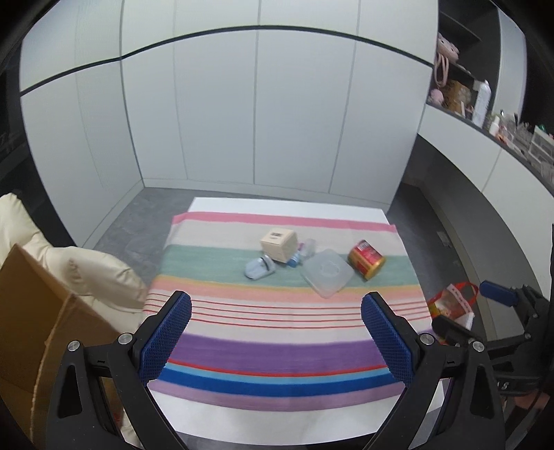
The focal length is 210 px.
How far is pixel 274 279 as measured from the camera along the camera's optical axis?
39.0 cm

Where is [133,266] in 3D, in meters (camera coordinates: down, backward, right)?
(0.164, -0.907, -0.729)

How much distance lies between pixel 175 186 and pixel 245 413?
4.813 ft

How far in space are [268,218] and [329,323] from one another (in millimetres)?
283

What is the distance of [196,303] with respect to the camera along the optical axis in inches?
13.36

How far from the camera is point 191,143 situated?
1.138 metres

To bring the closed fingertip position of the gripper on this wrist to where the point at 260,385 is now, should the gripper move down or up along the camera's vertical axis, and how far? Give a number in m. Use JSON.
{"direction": "down", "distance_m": 0.184}

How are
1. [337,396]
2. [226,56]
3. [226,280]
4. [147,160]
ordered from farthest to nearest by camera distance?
[147,160]
[226,56]
[226,280]
[337,396]

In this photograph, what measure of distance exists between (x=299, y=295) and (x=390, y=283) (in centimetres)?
19.8

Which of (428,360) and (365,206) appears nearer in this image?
(428,360)

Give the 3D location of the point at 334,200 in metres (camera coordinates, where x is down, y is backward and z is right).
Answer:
(-0.211, -1.313, 0.379)

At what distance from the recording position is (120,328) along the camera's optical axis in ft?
1.044

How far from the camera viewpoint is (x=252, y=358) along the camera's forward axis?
11.07 inches

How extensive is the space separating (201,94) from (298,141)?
604 millimetres

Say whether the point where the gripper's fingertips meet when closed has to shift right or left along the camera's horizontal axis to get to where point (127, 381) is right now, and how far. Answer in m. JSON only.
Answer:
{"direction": "left", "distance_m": 0.046}

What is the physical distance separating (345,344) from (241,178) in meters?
1.166

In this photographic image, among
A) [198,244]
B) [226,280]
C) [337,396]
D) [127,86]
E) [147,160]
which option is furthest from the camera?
[147,160]

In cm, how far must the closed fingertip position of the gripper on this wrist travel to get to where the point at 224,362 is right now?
22.6

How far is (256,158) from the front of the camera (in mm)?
1177

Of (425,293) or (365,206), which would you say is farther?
(365,206)

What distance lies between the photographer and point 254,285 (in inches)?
14.88

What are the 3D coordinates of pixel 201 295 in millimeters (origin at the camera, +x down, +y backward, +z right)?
(110, -353, -132)

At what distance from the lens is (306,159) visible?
1143mm

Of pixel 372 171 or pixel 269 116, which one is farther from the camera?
pixel 372 171

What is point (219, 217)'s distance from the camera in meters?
0.504

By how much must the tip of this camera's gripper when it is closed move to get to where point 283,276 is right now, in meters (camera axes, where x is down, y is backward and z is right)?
(0.044, -0.265, 0.015)

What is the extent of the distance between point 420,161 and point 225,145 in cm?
163.2
